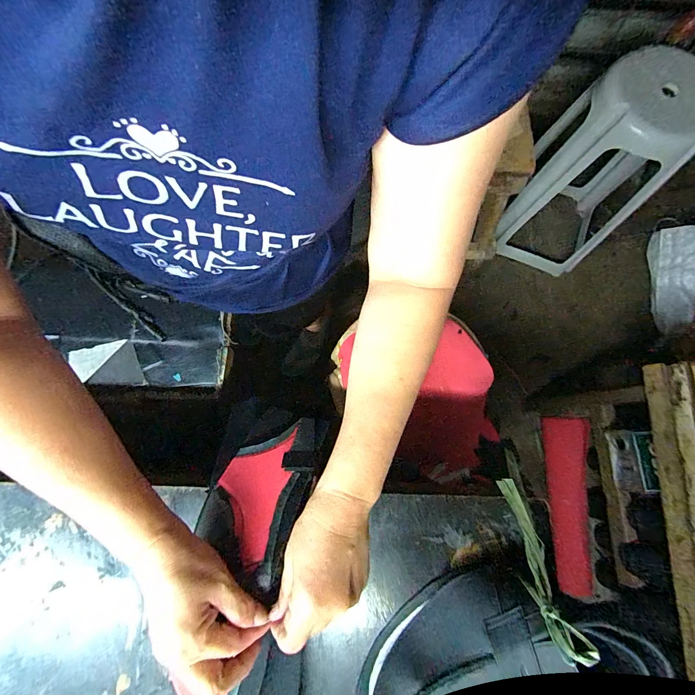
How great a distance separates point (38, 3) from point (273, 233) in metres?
0.140

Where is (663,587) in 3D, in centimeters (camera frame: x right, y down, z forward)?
(73.9, 56.0, 78.2)

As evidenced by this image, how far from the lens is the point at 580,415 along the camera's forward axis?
1012mm

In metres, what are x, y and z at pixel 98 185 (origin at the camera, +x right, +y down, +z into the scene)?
(-0.147, -0.095, 0.197)

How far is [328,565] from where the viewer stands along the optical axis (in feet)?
0.826

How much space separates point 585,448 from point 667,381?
35.9 cm

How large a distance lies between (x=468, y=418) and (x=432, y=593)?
32.7 cm

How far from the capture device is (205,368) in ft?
2.157

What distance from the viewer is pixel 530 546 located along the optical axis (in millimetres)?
356

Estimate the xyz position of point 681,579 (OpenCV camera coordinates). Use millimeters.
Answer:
(703, 488, 705)

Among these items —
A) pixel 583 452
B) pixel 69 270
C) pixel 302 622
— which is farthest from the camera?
pixel 583 452

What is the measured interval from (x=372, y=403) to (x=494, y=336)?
3.557ft

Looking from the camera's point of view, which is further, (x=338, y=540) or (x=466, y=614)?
(x=466, y=614)

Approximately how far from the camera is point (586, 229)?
4.217ft

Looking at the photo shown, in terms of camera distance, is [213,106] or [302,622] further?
[302,622]

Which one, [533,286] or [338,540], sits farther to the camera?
[533,286]

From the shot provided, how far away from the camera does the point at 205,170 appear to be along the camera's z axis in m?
0.193

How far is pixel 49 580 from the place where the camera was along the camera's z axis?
384 mm

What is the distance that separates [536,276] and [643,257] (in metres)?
0.383

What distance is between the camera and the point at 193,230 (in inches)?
9.23

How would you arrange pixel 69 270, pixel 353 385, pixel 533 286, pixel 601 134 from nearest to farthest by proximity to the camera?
pixel 353 385, pixel 69 270, pixel 601 134, pixel 533 286

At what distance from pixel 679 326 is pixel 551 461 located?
61.8cm

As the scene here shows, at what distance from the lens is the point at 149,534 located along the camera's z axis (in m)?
0.259
